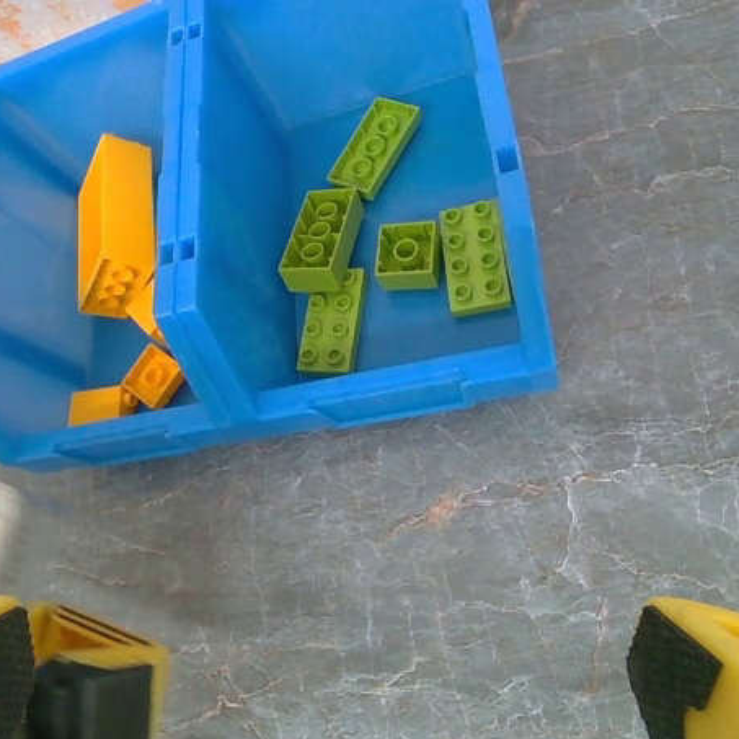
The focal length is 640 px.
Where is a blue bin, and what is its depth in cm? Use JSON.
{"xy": [283, 77], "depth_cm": 39.8}
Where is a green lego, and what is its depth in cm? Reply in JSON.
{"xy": [366, 162], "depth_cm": 39.0}
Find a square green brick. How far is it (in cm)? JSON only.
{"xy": [407, 253], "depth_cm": 35.9}
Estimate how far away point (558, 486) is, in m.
0.306
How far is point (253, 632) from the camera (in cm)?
33.7
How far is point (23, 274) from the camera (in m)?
0.388
